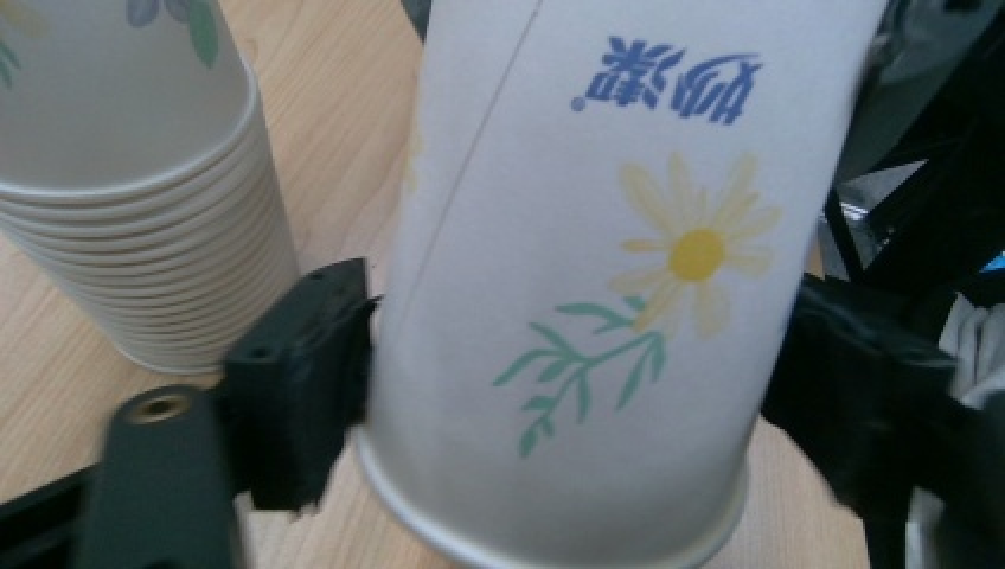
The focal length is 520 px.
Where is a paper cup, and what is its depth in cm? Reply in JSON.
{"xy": [584, 318], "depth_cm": 6.4}
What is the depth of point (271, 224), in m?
0.17
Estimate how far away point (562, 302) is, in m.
0.06
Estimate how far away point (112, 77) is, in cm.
10.1
